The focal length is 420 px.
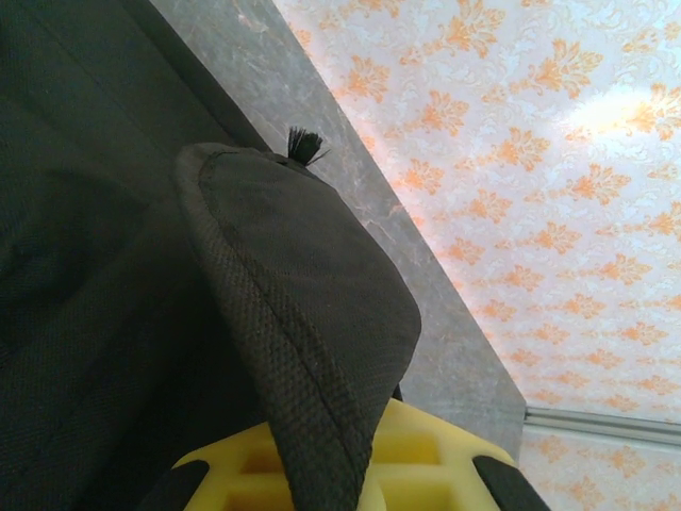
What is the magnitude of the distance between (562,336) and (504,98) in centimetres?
43.1

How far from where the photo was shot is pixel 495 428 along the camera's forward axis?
0.713 metres

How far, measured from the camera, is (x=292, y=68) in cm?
43.3

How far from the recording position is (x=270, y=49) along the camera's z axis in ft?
1.351

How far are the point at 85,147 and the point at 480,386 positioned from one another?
657mm

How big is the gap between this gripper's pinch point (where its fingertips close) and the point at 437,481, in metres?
0.038

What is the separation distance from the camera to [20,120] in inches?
7.68

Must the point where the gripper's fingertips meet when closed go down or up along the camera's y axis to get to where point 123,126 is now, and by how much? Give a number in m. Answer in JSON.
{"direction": "up", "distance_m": 0.111}

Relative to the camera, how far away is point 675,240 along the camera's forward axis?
47.2 cm

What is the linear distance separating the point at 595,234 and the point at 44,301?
1.820ft

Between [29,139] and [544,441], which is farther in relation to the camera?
[544,441]

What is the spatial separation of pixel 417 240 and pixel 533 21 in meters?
0.292

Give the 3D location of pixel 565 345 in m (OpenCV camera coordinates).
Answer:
(0.381, 0.147, 0.688)

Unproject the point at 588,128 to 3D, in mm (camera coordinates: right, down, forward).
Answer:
(255, -129, 417)

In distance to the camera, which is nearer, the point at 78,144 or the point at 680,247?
the point at 78,144

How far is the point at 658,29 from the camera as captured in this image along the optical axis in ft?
1.112

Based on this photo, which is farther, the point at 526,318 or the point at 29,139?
the point at 526,318

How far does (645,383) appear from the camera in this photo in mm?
684

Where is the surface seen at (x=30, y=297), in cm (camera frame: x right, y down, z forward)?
(-12.0, 1.6, 16.3)

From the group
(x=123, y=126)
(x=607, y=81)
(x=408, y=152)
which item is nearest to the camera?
(x=123, y=126)

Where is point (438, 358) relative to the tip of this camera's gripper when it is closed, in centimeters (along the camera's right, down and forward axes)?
(14.6, 10.9, 49.9)

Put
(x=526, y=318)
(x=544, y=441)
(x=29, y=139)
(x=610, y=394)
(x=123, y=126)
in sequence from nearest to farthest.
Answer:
(x=29, y=139) < (x=123, y=126) < (x=526, y=318) < (x=610, y=394) < (x=544, y=441)

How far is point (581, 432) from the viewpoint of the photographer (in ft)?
2.675

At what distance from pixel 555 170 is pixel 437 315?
249 mm

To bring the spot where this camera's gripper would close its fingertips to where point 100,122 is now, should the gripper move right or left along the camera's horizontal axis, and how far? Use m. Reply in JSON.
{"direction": "left", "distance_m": 0.132}

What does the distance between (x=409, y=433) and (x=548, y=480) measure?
922mm

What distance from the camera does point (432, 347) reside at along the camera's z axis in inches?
22.95
